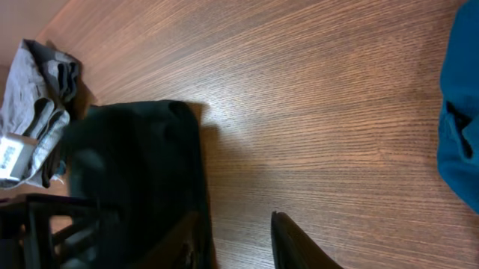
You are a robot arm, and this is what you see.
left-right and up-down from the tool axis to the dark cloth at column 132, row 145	Left: 14.3 cm / down: 7.9 cm.
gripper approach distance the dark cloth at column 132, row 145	21.7 cm.
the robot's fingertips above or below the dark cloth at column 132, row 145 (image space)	Below.
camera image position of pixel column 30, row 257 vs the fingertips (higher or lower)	Lower.
